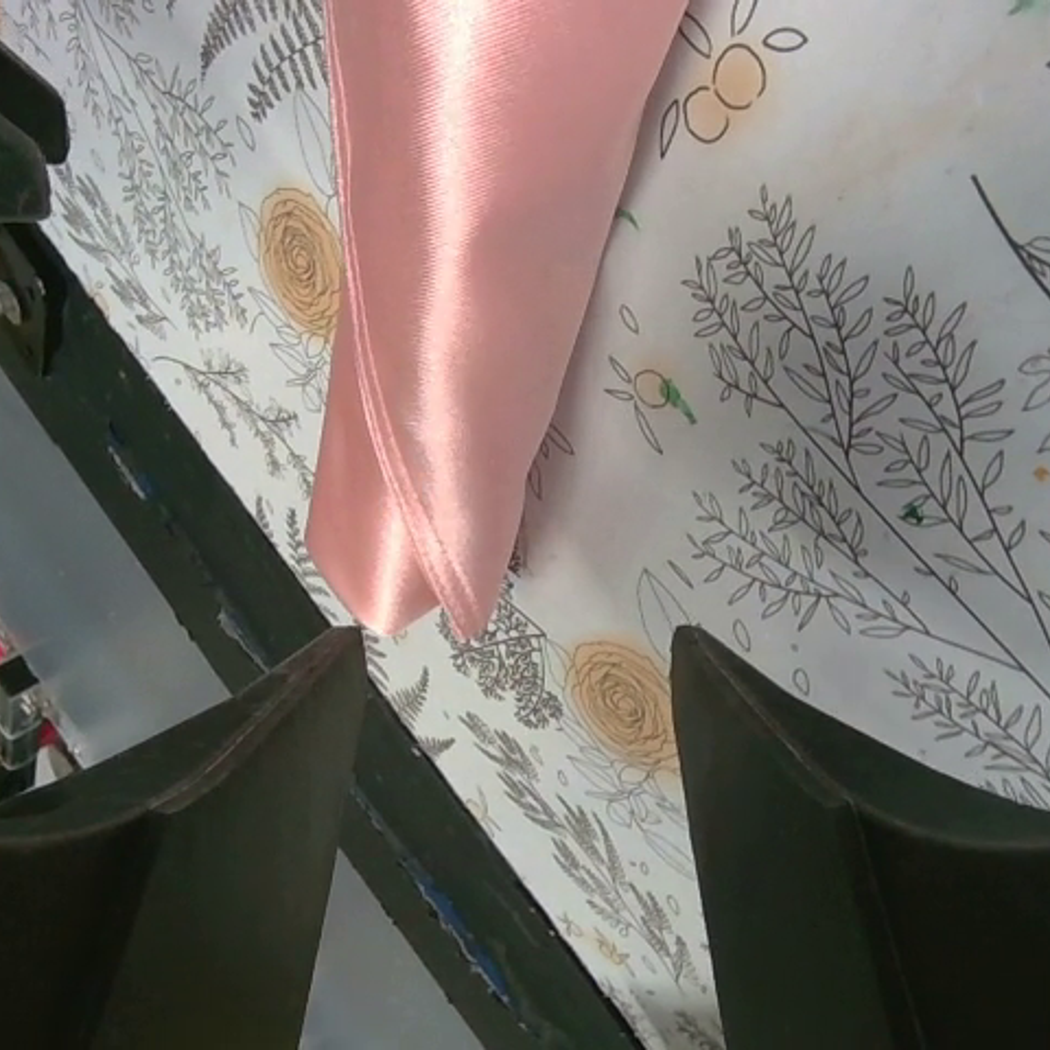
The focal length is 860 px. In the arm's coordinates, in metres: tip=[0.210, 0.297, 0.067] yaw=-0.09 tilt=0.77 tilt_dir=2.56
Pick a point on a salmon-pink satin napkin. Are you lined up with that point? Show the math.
Salmon-pink satin napkin: pixel (486, 114)
Going straight down, the gripper lands at: (684, 525)
Error right in the image ~ -0.019 m
Error up in the image ~ 0.082 m
Image right, in the arm's axes = (cos(yaw), sin(yaw)) = (cos(-0.09), sin(-0.09)) = (0.996, -0.090)
Image up, in the arm's axes = (-sin(yaw), cos(yaw)) = (0.090, 0.996)
Move = error right * image right + error up * image up = -0.019 * (0.996, -0.090) + 0.082 * (0.090, 0.996) = (-0.012, 0.083) m
Target = tip + move = (0.210, 0.297) + (-0.012, 0.083) = (0.198, 0.380) m
Length of the move = sqrt((-0.012)**2 + 0.083**2) = 0.084 m
Lined up (within 0.02 m)? 0.084 >= 0.02, so no
